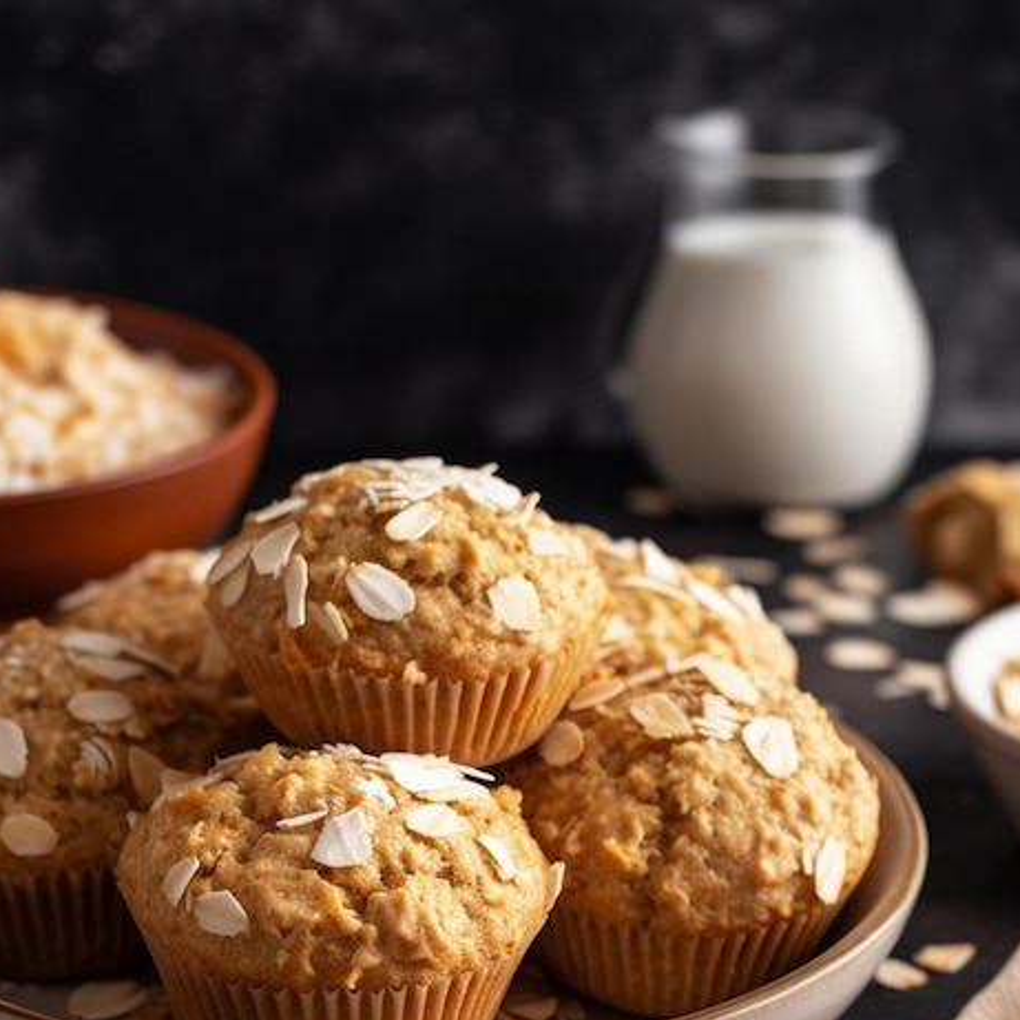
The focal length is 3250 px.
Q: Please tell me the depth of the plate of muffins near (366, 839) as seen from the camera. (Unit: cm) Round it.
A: Approximately 56 cm
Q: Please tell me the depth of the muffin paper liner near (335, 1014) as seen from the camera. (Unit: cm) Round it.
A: Approximately 56 cm
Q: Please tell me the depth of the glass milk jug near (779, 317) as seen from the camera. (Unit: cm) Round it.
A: Approximately 89 cm
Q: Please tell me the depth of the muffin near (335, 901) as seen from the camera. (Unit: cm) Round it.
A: Approximately 55 cm
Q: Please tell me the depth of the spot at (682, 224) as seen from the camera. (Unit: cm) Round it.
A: Approximately 91 cm
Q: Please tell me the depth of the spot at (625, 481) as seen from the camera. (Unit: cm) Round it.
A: Approximately 97 cm
